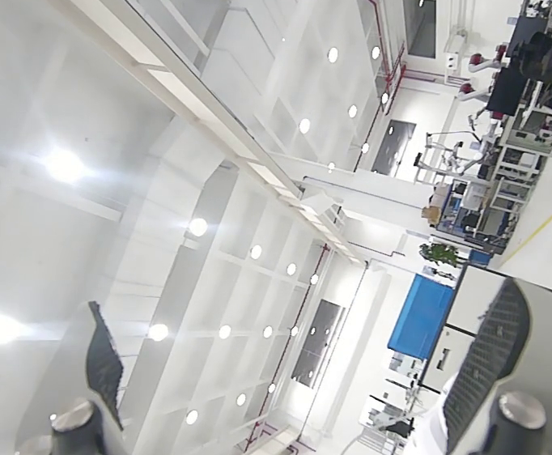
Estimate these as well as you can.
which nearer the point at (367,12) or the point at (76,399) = the point at (76,399)
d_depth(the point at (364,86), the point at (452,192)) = 152 cm
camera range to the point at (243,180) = 532 cm
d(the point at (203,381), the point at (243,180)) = 315 cm
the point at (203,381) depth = 582 cm
